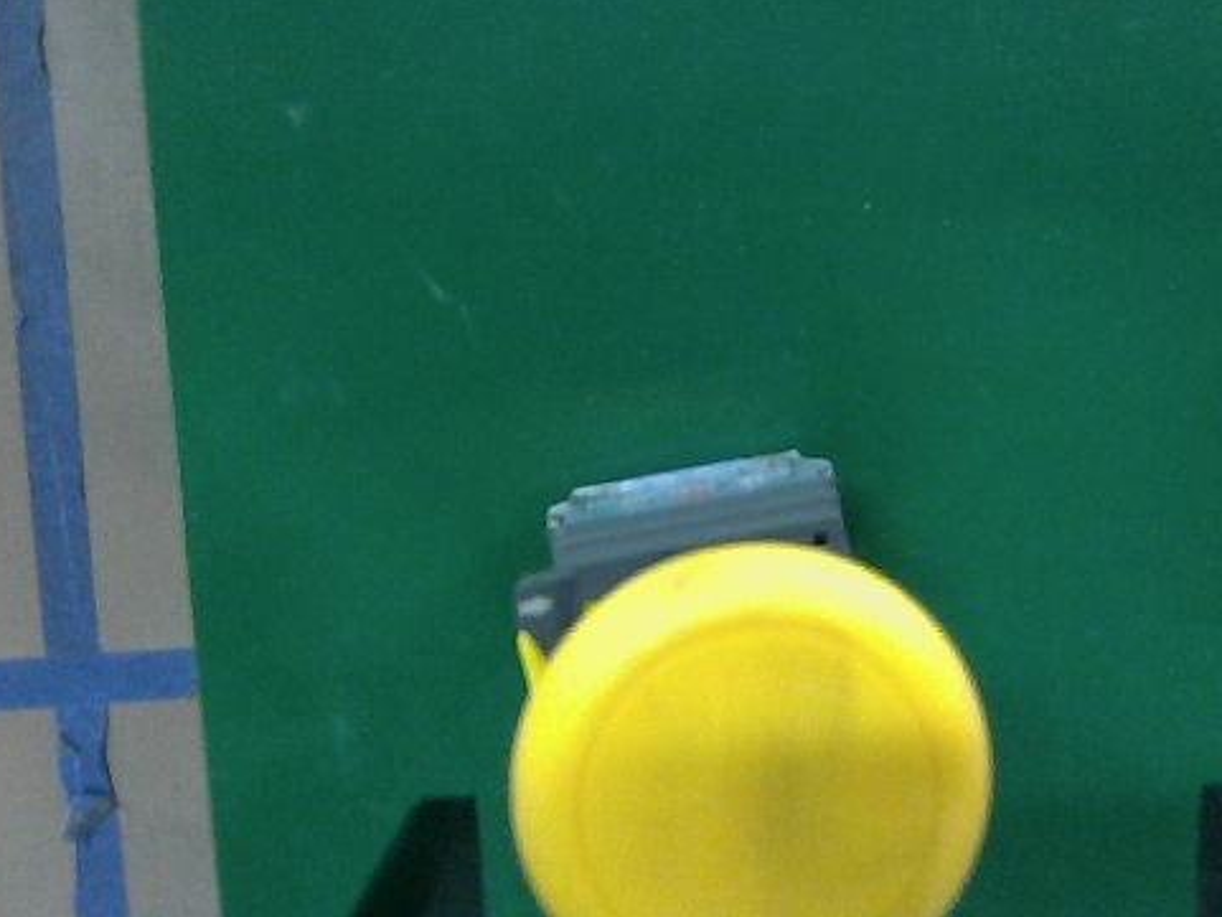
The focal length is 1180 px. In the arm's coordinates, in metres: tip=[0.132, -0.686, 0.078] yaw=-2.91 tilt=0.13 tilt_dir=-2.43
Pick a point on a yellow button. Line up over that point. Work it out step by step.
Yellow button: pixel (753, 770)
Spot straight below the gripper: (831, 816)
Error right in the image ≈ -0.014 m
Error up in the image ≈ 0.019 m
Image right, in the arm's axes = (cos(yaw), sin(yaw)) = (cos(-2.91), sin(-2.91)) = (-0.973, -0.230)
Image up, in the arm's axes = (-sin(yaw), cos(yaw)) = (0.230, -0.973)
Move = error right · image right + error up · image up = -0.014 · (-0.973, -0.230) + 0.019 · (0.230, -0.973) = (0.018, -0.015) m
Target = tip + move = (0.132, -0.686) + (0.018, -0.015) = (0.150, -0.701) m
Length of the move = √(0.018² + (-0.015)²) = 0.023 m
Lined up before the move (within 0.02 m)? 0.023 ≥ 0.02, so no
